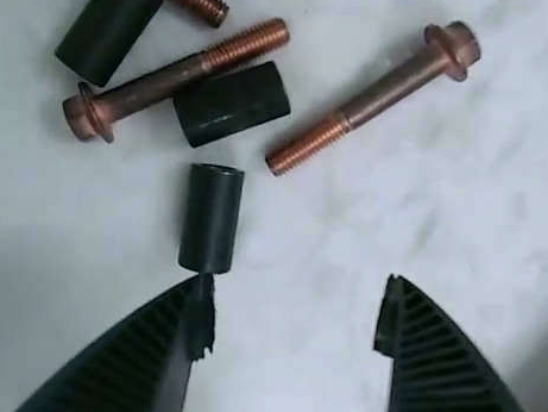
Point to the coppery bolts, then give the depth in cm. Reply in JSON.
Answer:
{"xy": [371, 99], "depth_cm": 17.6}

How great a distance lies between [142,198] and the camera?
0.186 metres

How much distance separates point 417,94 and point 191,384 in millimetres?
131

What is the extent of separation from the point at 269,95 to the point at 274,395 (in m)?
0.110

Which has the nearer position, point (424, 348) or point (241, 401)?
point (424, 348)

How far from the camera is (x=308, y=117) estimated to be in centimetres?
18.3

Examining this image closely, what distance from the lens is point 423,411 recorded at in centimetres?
8.8

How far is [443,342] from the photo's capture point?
0.349 feet

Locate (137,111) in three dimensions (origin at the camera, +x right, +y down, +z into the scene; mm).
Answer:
(-45, -31, 174)

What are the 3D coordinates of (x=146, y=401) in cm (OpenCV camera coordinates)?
(-2.1, 3.3, 8.9)

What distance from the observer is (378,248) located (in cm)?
19.2

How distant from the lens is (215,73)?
174mm

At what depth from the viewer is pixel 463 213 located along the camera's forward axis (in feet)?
0.625

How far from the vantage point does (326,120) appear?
178 mm

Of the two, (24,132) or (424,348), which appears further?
(24,132)

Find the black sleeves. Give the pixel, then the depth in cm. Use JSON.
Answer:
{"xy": [212, 219], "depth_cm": 17.3}

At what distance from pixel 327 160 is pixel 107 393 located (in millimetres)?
117

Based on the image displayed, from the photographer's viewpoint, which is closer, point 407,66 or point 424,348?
point 424,348

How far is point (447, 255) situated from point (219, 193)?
0.085 metres
